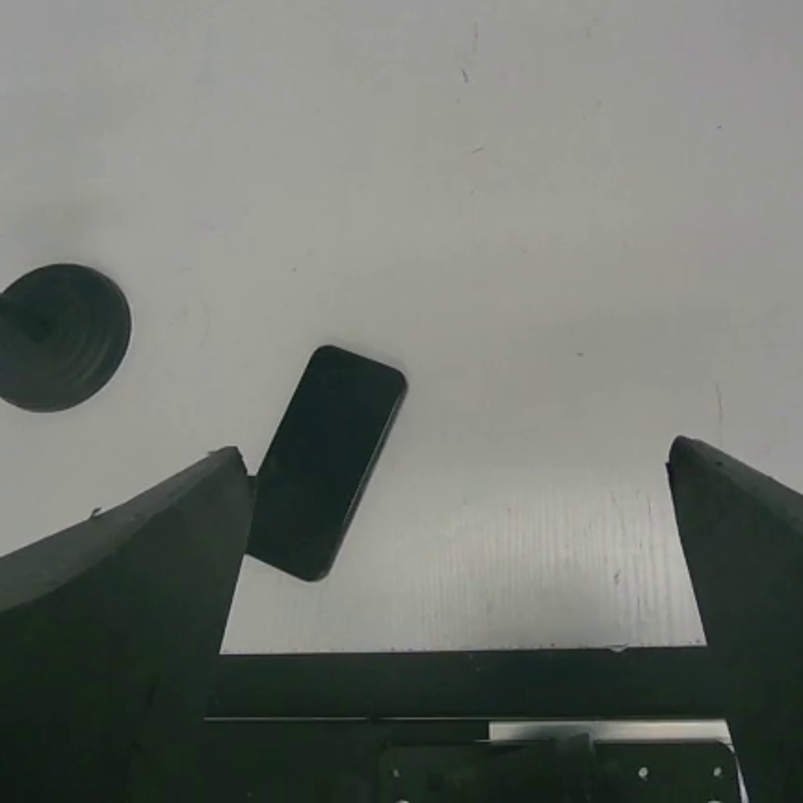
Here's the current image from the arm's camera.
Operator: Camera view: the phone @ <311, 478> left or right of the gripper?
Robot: Left
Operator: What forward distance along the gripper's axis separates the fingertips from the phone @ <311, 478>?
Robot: Roughly 0.159 meters
